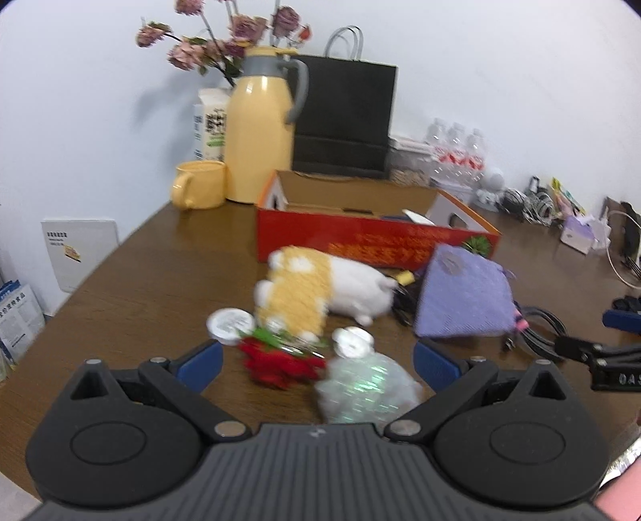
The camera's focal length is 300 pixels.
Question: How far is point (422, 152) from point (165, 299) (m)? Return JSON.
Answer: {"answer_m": 0.599}

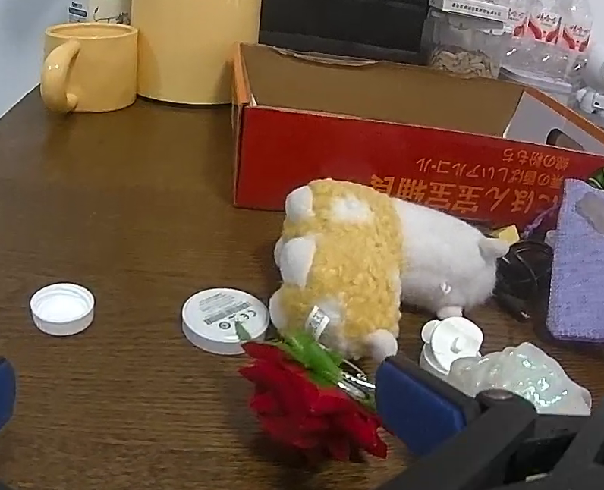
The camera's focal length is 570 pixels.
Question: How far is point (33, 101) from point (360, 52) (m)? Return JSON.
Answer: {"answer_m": 0.406}

